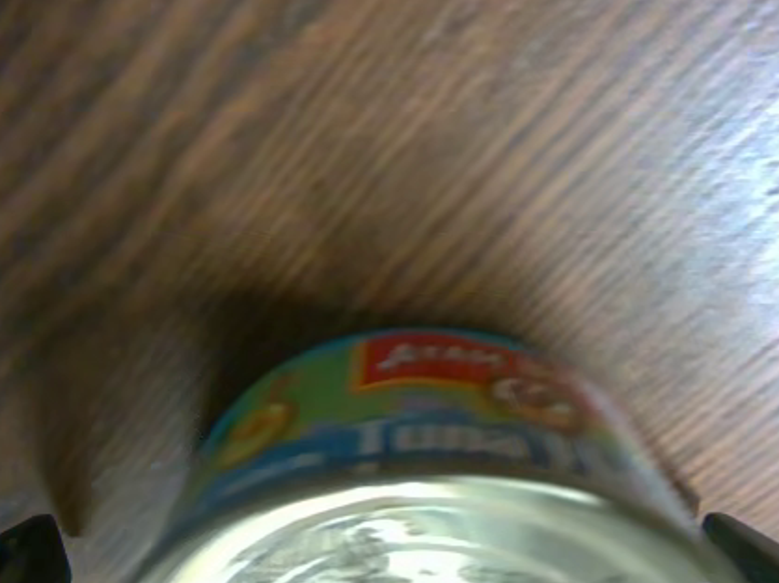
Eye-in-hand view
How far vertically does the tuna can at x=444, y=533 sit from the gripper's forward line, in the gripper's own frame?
26mm up relative to the gripper axis.
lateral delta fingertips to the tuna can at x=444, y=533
Something like 7mm right.
